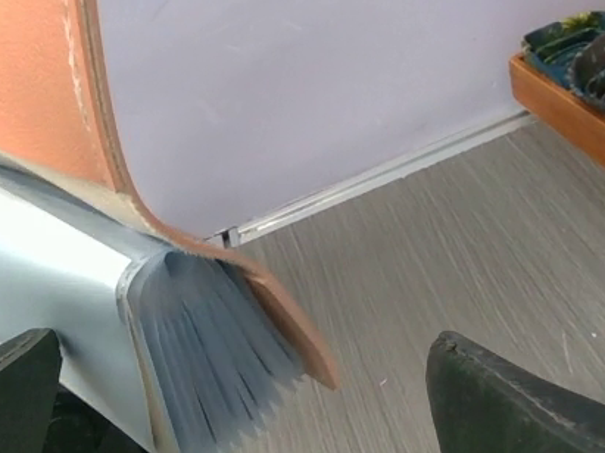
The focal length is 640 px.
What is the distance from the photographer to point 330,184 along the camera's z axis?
2.430 ft

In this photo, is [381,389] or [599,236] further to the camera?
[599,236]

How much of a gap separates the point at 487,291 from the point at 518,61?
0.249 m

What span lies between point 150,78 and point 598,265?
429mm

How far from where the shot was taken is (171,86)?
24.88 inches

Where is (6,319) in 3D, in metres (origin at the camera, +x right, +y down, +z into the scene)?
(-0.069, 0.022, 0.141)

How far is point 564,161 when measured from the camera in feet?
1.912

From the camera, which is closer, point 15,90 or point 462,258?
point 15,90

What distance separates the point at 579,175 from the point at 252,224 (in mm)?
323

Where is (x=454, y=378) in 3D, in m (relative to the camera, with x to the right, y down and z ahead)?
(0.031, 0.032, 0.132)

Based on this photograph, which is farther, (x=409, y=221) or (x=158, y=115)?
(x=158, y=115)

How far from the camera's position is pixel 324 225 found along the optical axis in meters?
0.630

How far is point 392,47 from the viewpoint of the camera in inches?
25.74

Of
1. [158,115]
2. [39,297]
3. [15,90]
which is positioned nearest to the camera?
[15,90]

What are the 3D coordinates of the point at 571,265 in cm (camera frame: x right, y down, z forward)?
(20.3, 3.0, 49.9)

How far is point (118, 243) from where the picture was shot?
0.113m

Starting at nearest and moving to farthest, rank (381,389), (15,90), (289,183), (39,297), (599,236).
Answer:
(15,90), (39,297), (381,389), (599,236), (289,183)

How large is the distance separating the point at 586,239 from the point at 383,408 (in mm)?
209

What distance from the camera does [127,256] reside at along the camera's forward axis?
0.109m

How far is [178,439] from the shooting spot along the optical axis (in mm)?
121

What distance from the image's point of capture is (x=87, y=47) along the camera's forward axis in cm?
8.8

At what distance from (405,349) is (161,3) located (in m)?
0.373

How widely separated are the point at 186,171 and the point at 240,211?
83mm
